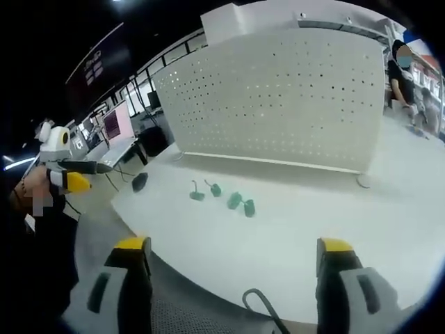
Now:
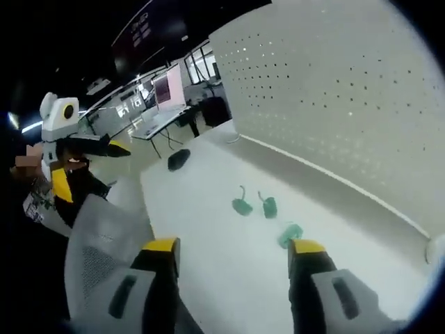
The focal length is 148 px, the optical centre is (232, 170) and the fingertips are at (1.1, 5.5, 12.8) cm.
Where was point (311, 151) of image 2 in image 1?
[247, 149]
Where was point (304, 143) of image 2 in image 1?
[240, 144]
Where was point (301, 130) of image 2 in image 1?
[235, 135]
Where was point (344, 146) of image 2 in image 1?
[275, 138]
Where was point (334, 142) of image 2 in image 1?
[266, 137]
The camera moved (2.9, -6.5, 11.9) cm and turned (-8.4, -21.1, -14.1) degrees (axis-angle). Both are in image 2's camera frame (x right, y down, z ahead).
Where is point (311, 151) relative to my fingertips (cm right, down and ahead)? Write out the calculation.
Match in image 1: (247, 149)
Lens distortion: too large to triangulate
Depth by eye: about 29.7 cm
Right of the camera: about 17.8 cm
Down from the camera: about -4.3 cm
Offset = (right, down, depth) - fingertips = (17.8, -4.3, 29.7) - (1.1, 5.5, 12.8) = (16.7, -9.8, 16.9) cm
Between the fingers? no
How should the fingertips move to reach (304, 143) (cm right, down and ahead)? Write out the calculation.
Match in image 1: (240, 144)
Lens distortion: too large to triangulate
Depth by eye: about 30.0 cm
Right of the camera: about 16.4 cm
Down from the camera: about -6.1 cm
Offset = (right, down, depth) - fingertips = (16.4, -6.1, 30.0) - (1.1, 5.5, 12.8) = (15.3, -11.6, 17.2) cm
Between the fingers? no
